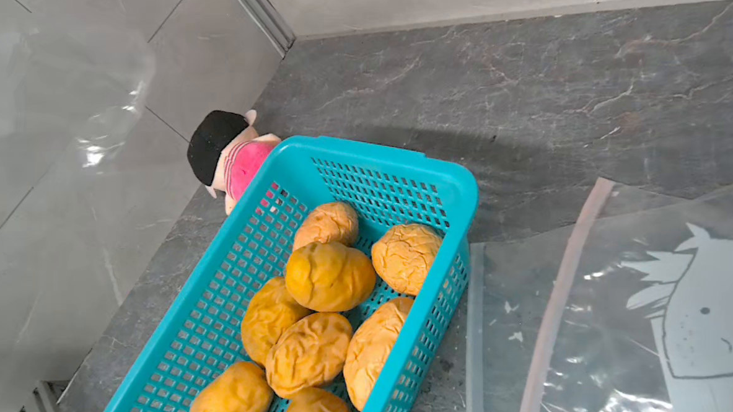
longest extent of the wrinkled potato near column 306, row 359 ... 8.6 centimeters
